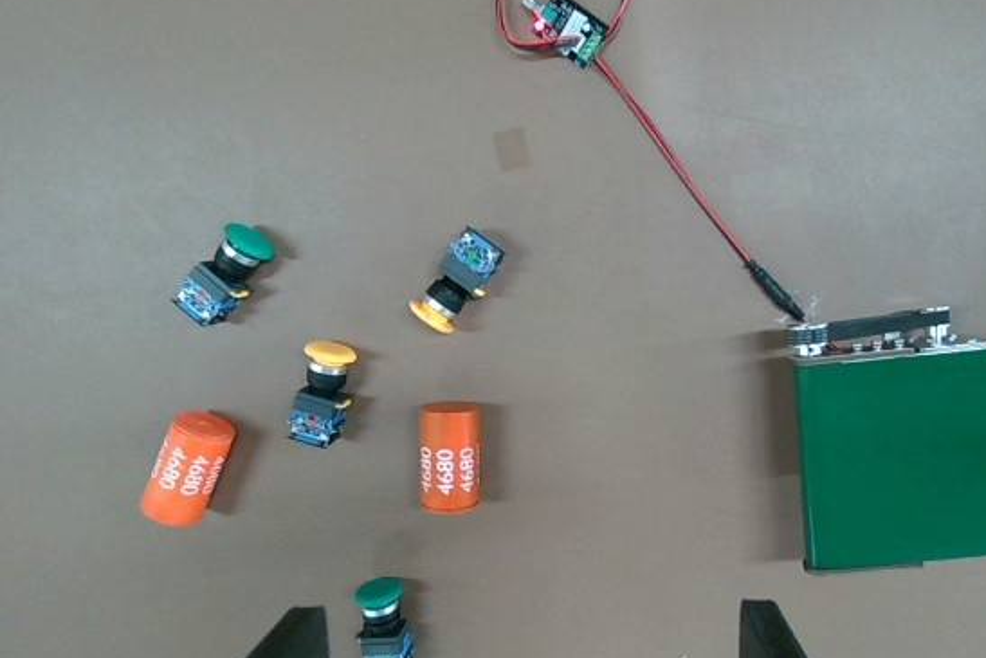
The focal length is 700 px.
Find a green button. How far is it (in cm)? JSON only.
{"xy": [242, 238], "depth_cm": 52.7}
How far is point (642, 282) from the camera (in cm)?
54.2
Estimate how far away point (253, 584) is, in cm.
59.5
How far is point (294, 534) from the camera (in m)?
0.59
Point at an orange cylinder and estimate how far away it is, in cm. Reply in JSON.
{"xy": [199, 442], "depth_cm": 53.5}
